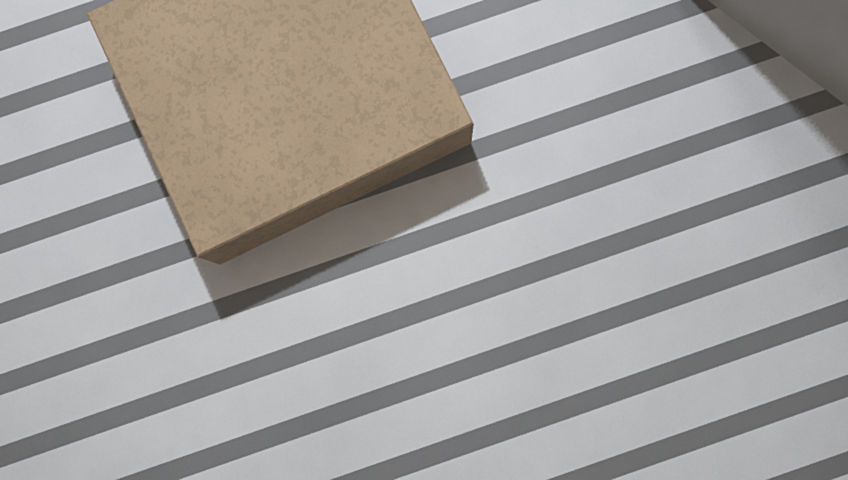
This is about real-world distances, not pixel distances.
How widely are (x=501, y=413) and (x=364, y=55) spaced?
162 mm

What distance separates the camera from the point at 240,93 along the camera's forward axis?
365 mm

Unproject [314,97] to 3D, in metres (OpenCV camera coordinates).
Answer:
(-0.045, -0.058, 0.364)

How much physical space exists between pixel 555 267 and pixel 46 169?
23.1cm

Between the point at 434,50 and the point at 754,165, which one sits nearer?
the point at 434,50

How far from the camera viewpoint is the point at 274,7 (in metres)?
0.369

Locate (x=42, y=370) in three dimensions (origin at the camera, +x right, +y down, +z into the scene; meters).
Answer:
(-0.167, 0.057, 0.392)

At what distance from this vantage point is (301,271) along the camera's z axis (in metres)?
0.394

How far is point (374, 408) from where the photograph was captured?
15.23 inches

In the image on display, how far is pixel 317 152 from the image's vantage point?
36.2 cm

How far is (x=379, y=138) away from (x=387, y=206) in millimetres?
43

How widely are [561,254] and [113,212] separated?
19.9 cm

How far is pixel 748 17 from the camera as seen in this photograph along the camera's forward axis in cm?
39.2

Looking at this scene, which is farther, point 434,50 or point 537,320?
point 537,320

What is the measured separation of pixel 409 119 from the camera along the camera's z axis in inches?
14.27

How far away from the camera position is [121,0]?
371 millimetres

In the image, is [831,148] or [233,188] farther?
[831,148]
